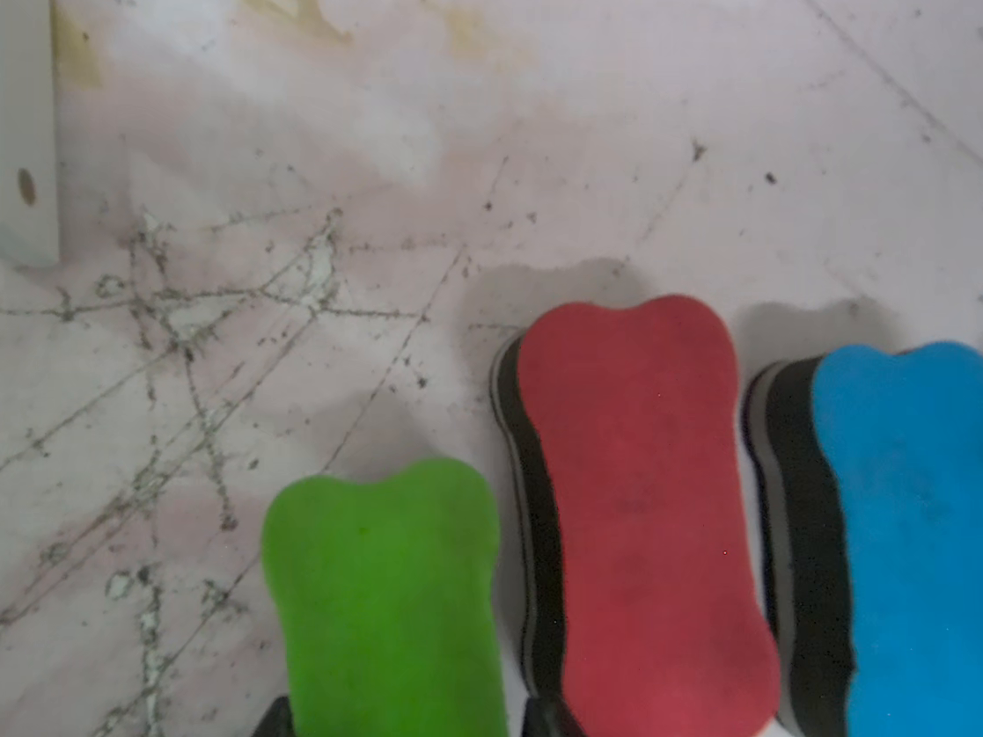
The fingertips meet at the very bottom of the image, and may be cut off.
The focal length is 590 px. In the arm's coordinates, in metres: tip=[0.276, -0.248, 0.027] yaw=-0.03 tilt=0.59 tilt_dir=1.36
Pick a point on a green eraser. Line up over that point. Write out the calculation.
Green eraser: pixel (377, 556)
Where the gripper would land: (417, 729)
Gap right in the picture ~ -0.007 m
Gap up in the picture ~ 0.027 m
Picture right, in the arm's axes = (cos(yaw), sin(yaw)) = (cos(-0.03), sin(-0.03)) = (1.000, -0.030)
Picture up, in the arm's axes = (-sin(yaw), cos(yaw)) = (0.030, 1.000)
Move = gap right * picture right + gap up * picture up = -0.007 * (1.000, -0.030) + 0.027 * (0.030, 1.000) = (-0.006, 0.027) m
Target = tip + move = (0.276, -0.248) + (-0.006, 0.027) = (0.270, -0.221) m
Distance to move = sqrt((-0.006)**2 + 0.027**2) = 0.028 m
Lined up before moving (within 0.02 m)? 0.028 >= 0.02, so no
